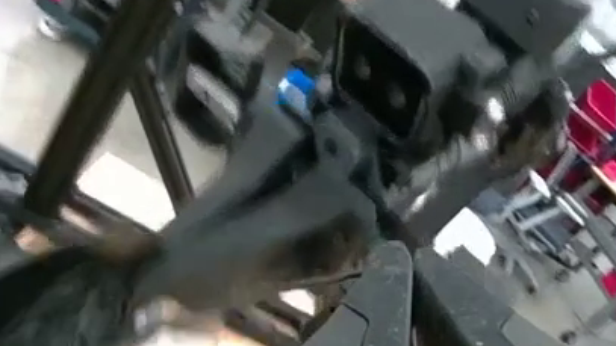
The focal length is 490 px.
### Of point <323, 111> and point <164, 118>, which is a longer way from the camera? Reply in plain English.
Point <164, 118>, by depth.

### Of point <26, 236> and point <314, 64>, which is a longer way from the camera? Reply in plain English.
Point <314, 64>, by depth.

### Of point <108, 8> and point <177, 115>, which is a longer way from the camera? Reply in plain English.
Point <108, 8>, by depth.

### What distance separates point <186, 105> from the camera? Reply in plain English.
It's roughly 247 mm from the lens.

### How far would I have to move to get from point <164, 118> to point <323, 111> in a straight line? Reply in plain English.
roughly 328 mm

